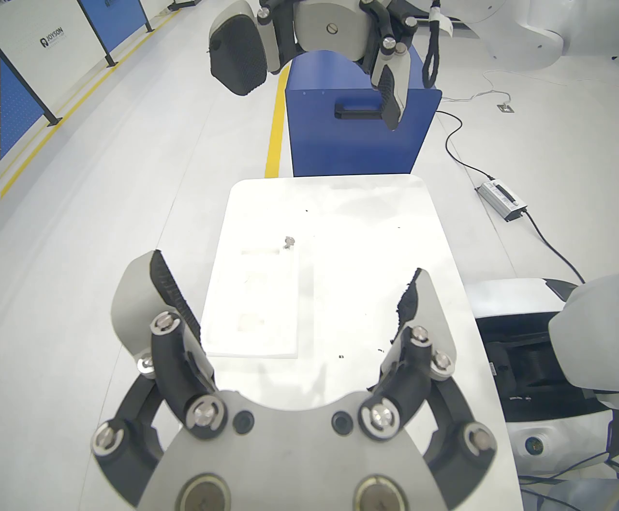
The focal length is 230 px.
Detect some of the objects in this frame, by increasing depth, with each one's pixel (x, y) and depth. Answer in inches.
- small gray object: [381, 416]; 2.2 in
- small gray object: [478, 438]; 2.2 in
- small gray object: [441, 360]; 3.0 in
- small gray object: [389, 42]; 5.6 in
- blue metal cabinet: [322, 143]; 28.1 in
- silver power adapter: [509, 206]; 50.5 in

